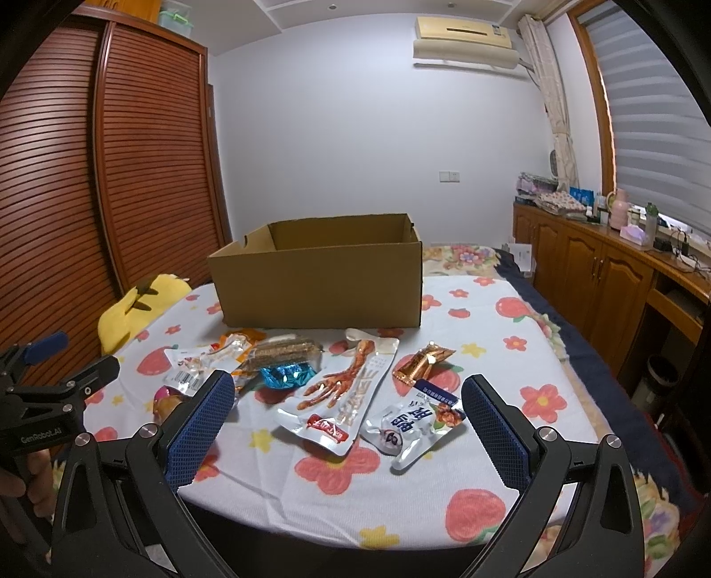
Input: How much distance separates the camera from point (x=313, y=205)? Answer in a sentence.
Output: The camera is 2.21 metres from point (x=313, y=205).
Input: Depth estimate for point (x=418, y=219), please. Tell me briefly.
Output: Maybe 2.16 metres.
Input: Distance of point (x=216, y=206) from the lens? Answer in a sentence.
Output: The camera is 1.28 metres from point (x=216, y=206).
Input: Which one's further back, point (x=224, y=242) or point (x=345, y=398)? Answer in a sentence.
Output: Point (x=224, y=242), it's more distant.
